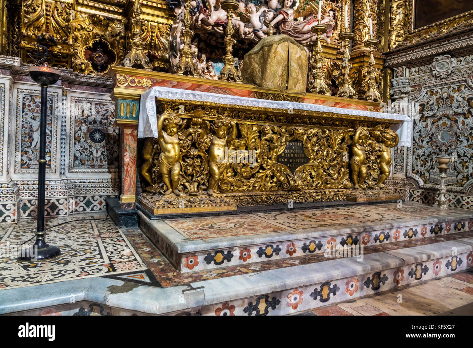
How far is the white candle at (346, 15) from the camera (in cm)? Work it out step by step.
Edges: (346, 4), (346, 28)
Real size: about 35.7 cm
Size in pixels = 28 - 4 = 24 px
Focal length: about 300 px
Distance = focal length * real size / size in pixels = 300 * 35.7 / 24 = 446.2 cm
